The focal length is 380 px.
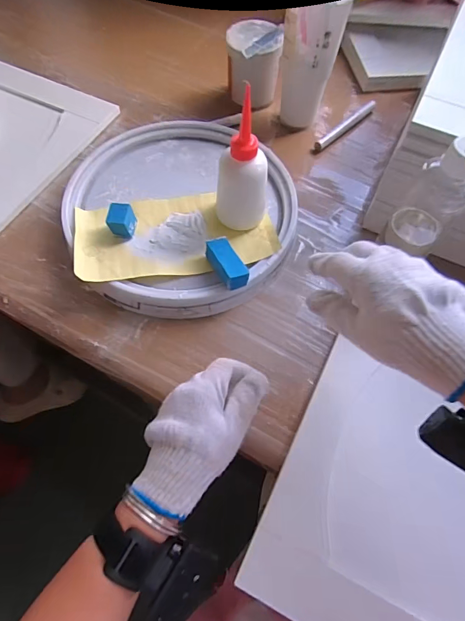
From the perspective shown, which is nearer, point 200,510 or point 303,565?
point 303,565

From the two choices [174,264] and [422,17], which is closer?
[174,264]

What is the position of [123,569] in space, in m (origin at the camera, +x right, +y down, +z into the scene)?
(-0.080, 0.188, 0.280)

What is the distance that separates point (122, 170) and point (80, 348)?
0.25 meters

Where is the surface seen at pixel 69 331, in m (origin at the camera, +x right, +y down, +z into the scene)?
(-0.187, 0.024, 0.439)

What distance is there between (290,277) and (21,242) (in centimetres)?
34.6

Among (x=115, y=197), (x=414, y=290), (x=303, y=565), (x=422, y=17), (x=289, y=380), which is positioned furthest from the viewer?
(x=422, y=17)

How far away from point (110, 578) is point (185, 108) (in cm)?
62.5

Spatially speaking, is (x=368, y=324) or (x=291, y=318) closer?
(x=368, y=324)

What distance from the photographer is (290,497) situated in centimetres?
36.3

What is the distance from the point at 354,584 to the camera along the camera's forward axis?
33.4cm

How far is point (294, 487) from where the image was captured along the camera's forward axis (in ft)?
1.20

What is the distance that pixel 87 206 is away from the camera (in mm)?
496

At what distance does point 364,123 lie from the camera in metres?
0.63

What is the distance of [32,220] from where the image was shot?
1.675ft

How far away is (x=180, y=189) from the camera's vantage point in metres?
0.53

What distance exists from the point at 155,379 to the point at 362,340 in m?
0.23

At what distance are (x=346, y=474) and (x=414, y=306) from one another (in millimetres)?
195

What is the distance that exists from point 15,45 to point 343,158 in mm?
620

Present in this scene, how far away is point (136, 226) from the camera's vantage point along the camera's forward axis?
19.08 inches

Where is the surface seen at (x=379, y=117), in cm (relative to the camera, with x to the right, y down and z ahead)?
(24.2, -31.8, 63.4)

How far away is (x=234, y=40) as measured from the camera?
557mm

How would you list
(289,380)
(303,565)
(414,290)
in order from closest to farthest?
(414,290) → (303,565) → (289,380)
